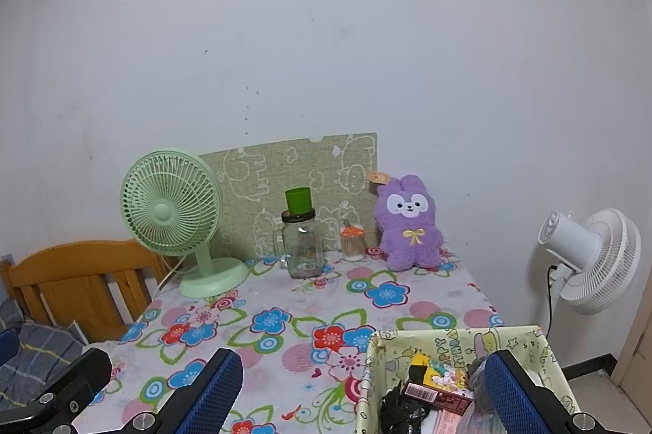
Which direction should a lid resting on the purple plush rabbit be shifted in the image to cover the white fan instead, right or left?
right
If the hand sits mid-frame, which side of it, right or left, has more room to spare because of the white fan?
left
